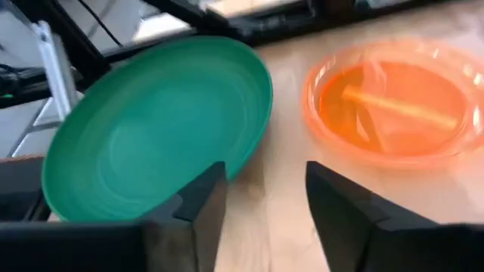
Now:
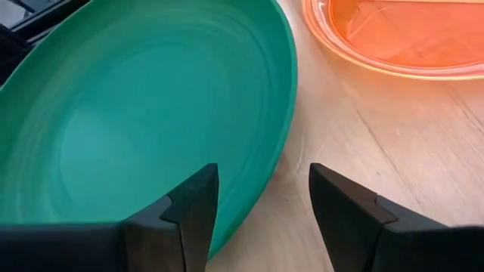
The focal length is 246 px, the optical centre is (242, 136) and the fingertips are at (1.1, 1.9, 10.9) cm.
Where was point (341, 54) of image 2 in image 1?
[317, 129]
